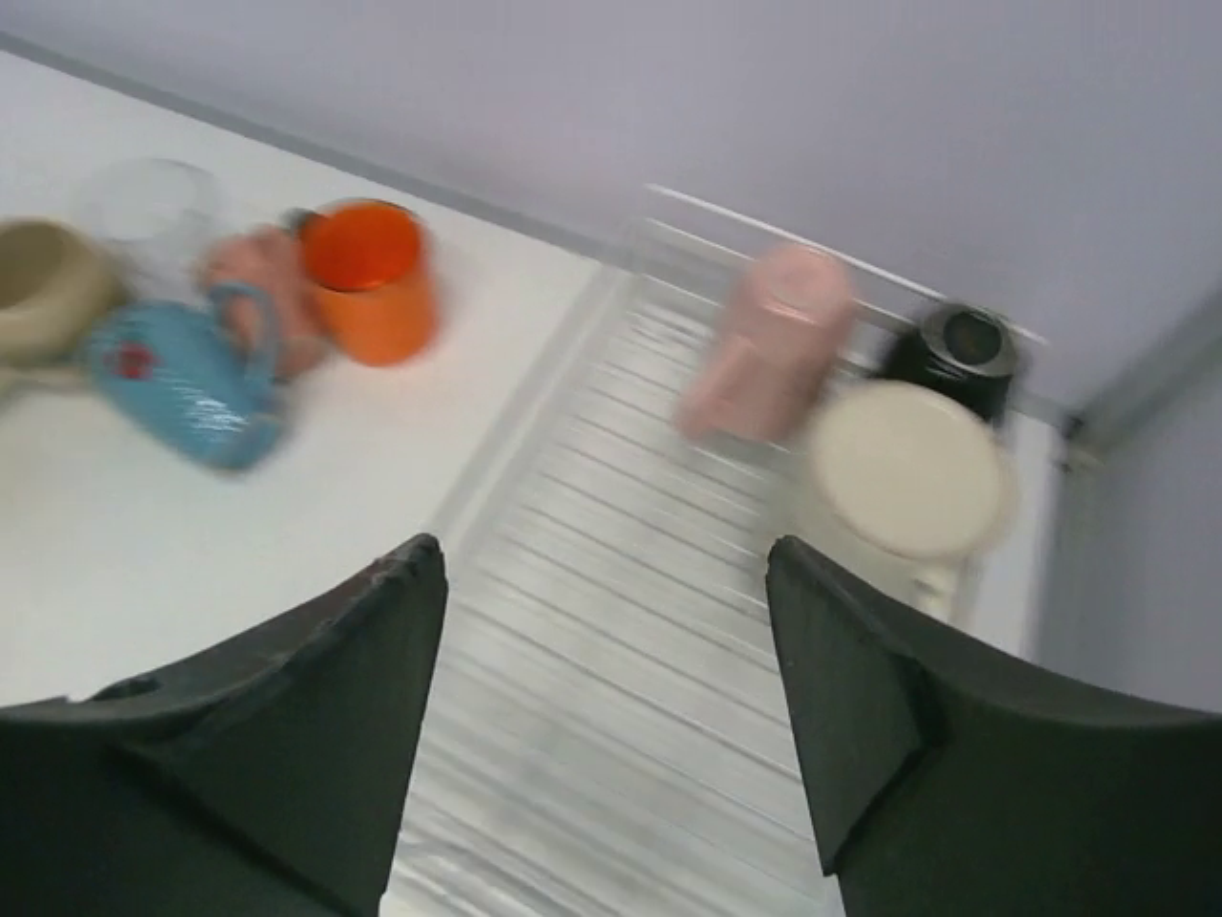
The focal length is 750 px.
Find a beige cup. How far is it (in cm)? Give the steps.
Location: (35, 306)
Edge pixels: (63, 226), (63, 383)
Apparent size = 383 - 226 = 157 px
Actual size ~ 10.5 cm
Distance = focal length * actual size / apparent size = 750 * 10.5 / 157 = 50.2 cm
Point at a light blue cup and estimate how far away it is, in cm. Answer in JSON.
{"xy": [163, 358], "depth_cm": 45.5}
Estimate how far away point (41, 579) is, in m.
0.461
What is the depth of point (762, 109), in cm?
48.5
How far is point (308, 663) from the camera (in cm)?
8.4
